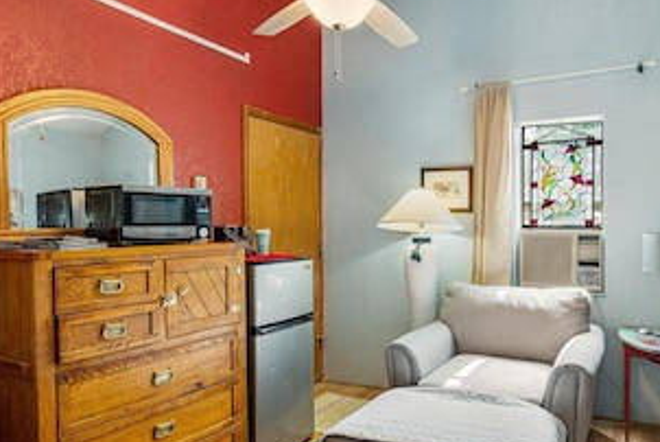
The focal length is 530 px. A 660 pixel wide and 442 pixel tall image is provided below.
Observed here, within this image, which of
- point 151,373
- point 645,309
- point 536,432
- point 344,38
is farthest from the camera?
point 344,38

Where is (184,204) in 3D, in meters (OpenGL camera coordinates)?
(-0.64, 0.08, -2.67)

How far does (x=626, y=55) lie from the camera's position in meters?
3.17

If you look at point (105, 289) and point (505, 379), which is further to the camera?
point (505, 379)

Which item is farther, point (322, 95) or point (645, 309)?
point (322, 95)

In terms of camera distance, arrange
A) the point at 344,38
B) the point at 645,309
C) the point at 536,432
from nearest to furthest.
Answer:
1. the point at 536,432
2. the point at 645,309
3. the point at 344,38

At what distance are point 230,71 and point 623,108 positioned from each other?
2506mm

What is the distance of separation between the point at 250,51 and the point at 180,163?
0.94 m

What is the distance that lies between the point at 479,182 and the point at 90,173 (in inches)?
90.7

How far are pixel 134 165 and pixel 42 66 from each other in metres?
0.57

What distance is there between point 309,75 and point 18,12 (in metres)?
2.11

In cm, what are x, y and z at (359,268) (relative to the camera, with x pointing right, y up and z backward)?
(28, -37, -422)

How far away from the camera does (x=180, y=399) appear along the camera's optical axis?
98.3 inches

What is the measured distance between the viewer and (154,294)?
2.38 meters

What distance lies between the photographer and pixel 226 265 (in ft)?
8.91

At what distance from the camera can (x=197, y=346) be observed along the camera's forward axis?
257 centimetres

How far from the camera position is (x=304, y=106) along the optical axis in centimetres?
416

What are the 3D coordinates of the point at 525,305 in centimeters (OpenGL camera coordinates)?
(120, -51, -306)

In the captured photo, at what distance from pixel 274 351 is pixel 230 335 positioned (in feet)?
1.14

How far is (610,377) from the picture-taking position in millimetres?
3198

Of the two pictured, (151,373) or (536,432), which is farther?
(151,373)

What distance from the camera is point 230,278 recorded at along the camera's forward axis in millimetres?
2738

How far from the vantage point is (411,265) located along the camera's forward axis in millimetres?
3612
